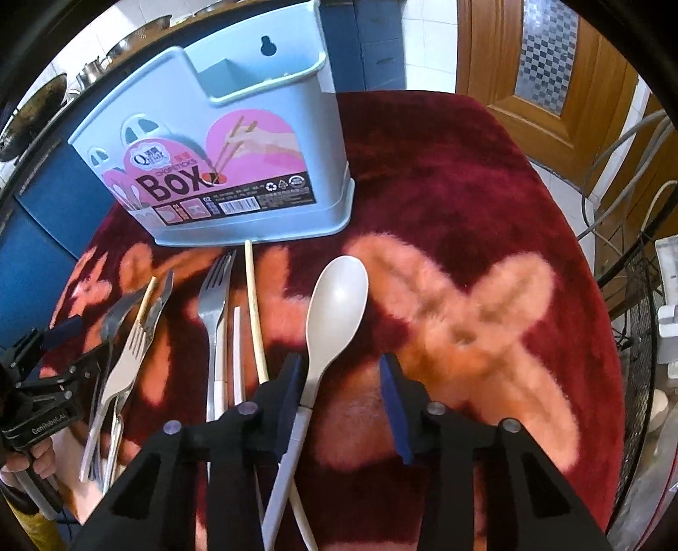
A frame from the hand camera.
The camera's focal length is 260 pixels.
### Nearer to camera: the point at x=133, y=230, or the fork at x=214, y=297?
The fork at x=214, y=297.

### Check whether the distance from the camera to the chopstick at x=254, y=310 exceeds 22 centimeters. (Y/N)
N.

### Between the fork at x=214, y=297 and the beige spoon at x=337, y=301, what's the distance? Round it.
About 7 centimeters.

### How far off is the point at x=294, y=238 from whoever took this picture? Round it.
About 17 centimeters.

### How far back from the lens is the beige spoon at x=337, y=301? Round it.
About 13 centimeters.

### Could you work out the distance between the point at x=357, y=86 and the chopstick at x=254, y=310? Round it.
About 116 centimeters.

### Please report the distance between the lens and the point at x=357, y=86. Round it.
About 86 centimeters.

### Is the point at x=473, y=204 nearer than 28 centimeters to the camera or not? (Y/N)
Y.

